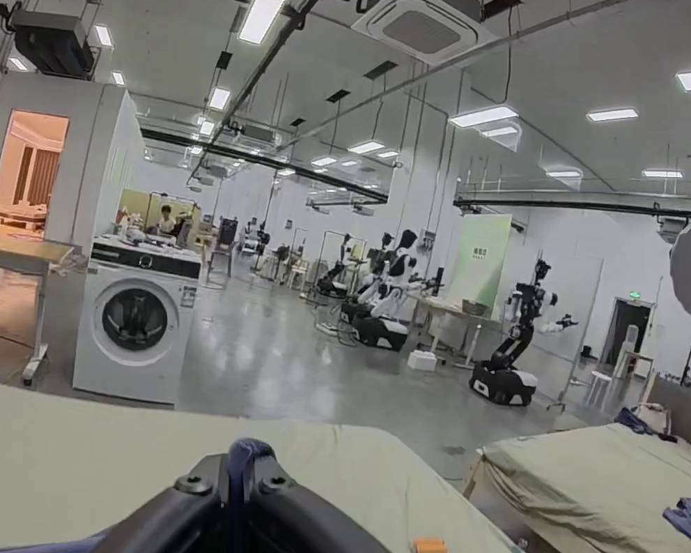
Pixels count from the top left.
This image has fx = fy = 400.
How far back from the lens is the spot at pixel (209, 388) (feet)?
Answer:
~8.1 feet
Relative to the camera, is the spot at pixel (67, 135) farther off than the spot at pixel (439, 206)? True or false?
Answer:
false
Find how much deeper the spot at pixel (416, 369) is than the spot at pixel (63, 345) in this image. Use feet.
Answer:
~7.5 feet
Find which of the spot at pixel (44, 135) and the spot at pixel (498, 385) lies farther from the camera.
Answer:
the spot at pixel (44, 135)
Next, the distance between the spot at pixel (63, 345) and the spot at pixel (439, 206). Use feet.
Answer:
~21.9 feet
